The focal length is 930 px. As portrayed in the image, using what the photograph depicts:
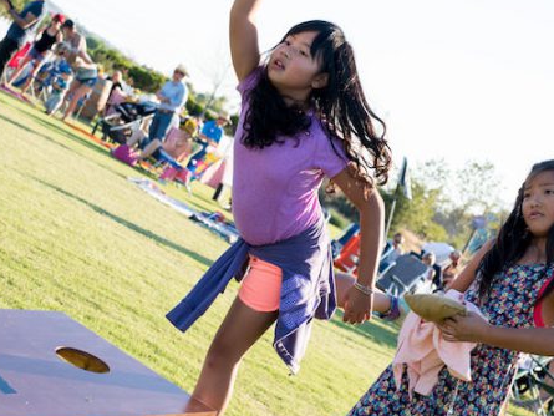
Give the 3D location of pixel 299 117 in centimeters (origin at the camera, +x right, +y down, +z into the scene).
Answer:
(8, -34, 346)

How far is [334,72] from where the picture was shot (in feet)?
11.6

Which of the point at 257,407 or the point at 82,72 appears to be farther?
the point at 82,72

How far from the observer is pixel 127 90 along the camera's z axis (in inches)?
943

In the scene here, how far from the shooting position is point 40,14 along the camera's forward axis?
1376 cm

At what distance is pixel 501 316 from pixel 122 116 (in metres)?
15.9

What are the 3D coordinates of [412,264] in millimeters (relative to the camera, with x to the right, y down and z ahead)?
(2365, 984, 16161)

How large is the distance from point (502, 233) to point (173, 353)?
108 inches

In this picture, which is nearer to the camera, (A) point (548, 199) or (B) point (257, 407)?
(A) point (548, 199)

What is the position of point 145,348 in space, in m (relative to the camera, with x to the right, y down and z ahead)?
(-0.80, 0.85, 5.65)

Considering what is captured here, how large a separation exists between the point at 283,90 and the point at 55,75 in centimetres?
1758

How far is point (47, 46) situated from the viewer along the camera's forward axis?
17291 mm

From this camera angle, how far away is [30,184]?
9205 millimetres

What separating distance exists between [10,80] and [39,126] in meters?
6.07

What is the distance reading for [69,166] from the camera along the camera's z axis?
1225cm

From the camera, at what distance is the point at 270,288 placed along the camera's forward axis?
354 centimetres

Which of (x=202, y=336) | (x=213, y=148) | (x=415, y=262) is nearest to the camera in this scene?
(x=202, y=336)

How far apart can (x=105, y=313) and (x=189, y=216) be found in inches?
333

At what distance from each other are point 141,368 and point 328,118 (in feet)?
4.19

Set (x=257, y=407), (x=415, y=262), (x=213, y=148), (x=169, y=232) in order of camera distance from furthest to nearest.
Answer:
(x=213, y=148), (x=415, y=262), (x=169, y=232), (x=257, y=407)

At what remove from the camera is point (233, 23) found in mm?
3532

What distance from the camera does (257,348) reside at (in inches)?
304

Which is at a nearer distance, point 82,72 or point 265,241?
point 265,241
